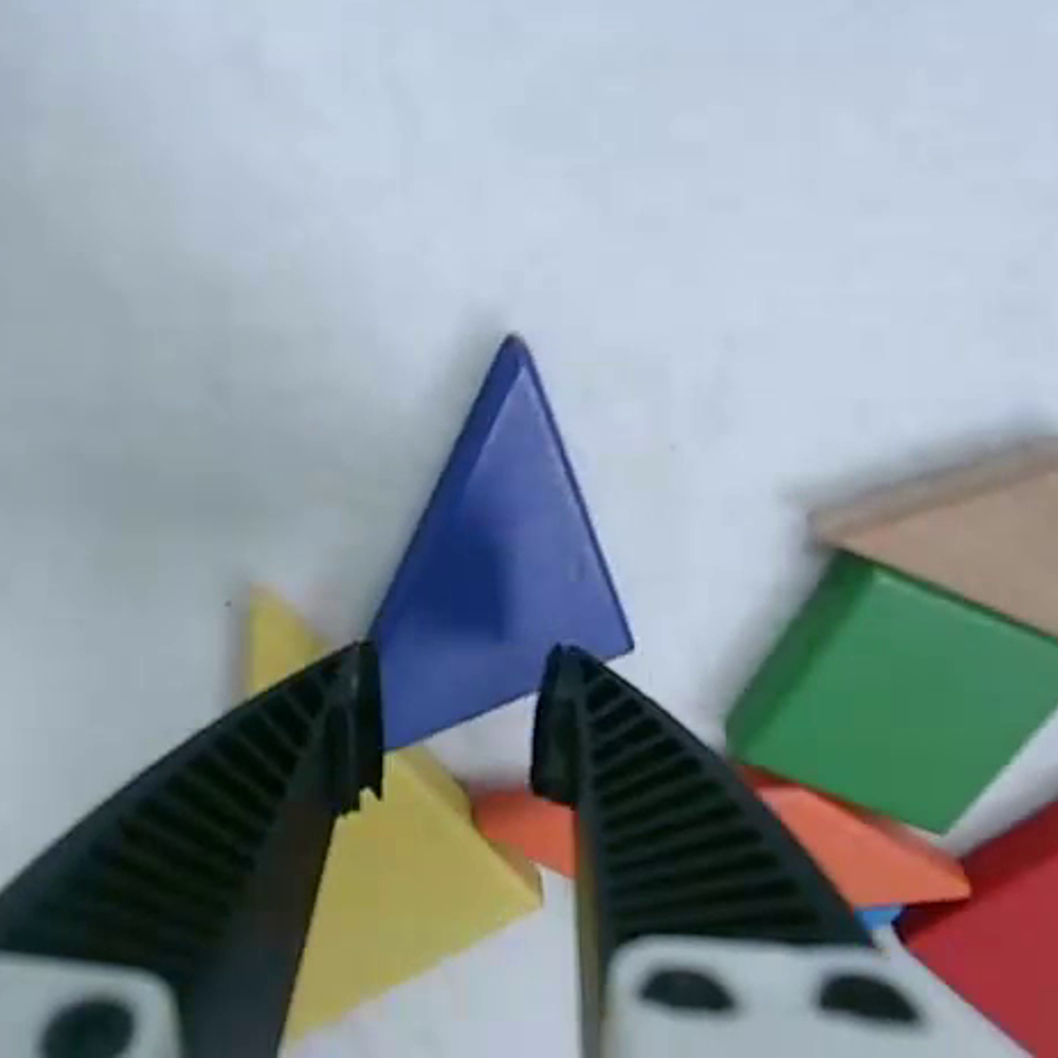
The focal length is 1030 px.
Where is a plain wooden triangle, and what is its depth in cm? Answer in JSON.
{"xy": [1001, 532], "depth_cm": 13.6}
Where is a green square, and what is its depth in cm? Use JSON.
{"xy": [910, 692], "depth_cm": 14.6}
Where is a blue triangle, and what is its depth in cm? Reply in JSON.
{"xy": [495, 546], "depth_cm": 14.4}
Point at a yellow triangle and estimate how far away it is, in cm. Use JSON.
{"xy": [395, 864], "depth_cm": 16.9}
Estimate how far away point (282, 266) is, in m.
0.13
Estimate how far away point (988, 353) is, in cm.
13.2
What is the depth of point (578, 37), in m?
0.12
